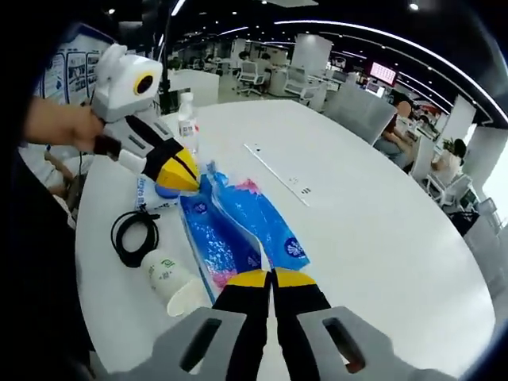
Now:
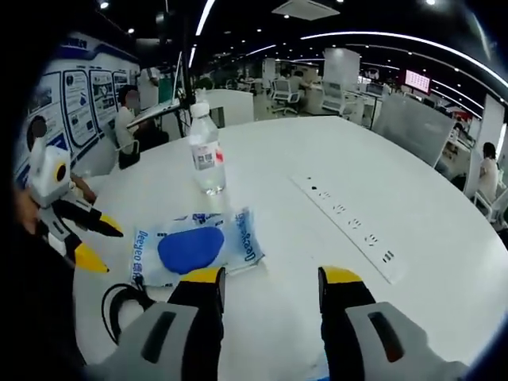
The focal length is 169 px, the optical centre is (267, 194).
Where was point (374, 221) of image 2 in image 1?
[301, 172]
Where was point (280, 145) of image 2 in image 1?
[238, 122]
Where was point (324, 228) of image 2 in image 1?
[263, 173]
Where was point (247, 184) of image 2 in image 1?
[213, 148]
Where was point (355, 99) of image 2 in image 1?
[318, 84]
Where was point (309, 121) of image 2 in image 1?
[266, 104]
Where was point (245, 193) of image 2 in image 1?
[212, 153]
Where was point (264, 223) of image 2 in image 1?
[225, 170]
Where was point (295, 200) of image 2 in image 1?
[246, 157]
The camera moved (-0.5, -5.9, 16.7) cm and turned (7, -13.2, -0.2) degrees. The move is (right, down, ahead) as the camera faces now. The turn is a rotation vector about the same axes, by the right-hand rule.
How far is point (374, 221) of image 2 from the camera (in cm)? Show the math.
Same point in image 1: (301, 172)
Lens distortion: too large to triangulate
Depth by eye ≈ 28.2 cm
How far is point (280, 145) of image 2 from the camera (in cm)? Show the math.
Same point in image 1: (238, 122)
Lens distortion: too large to triangulate
Depth by eye ≈ 53.1 cm
